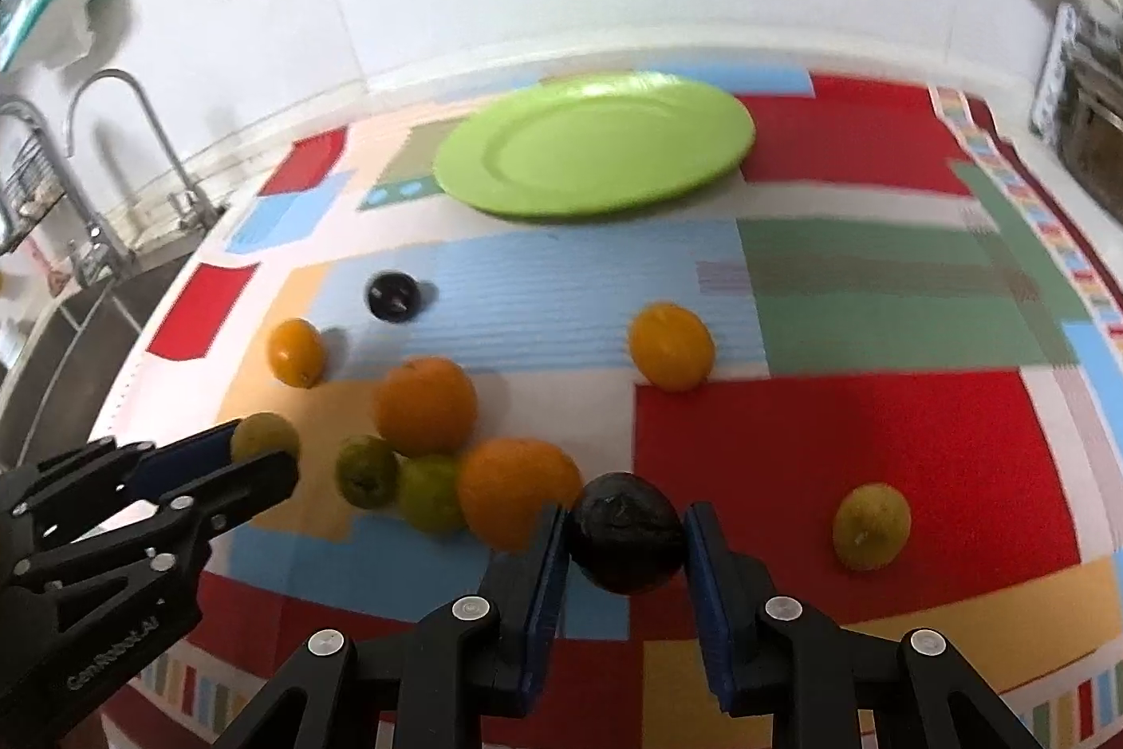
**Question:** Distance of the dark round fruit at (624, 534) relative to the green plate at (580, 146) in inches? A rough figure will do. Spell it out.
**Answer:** Twelve inches

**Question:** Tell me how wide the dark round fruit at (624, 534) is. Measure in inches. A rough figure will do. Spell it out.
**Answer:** One inch

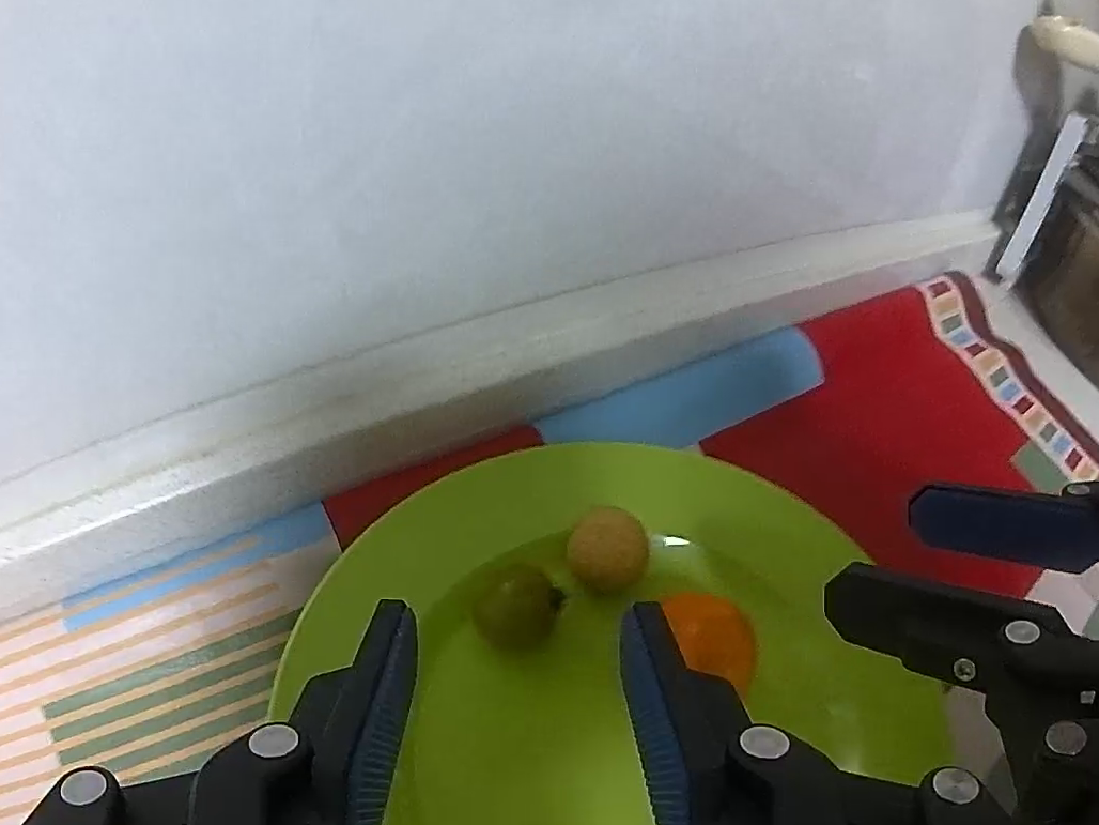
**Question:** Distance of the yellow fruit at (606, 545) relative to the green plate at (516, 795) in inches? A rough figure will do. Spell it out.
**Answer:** Three inches

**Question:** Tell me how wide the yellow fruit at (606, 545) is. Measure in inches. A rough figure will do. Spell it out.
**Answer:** One inch

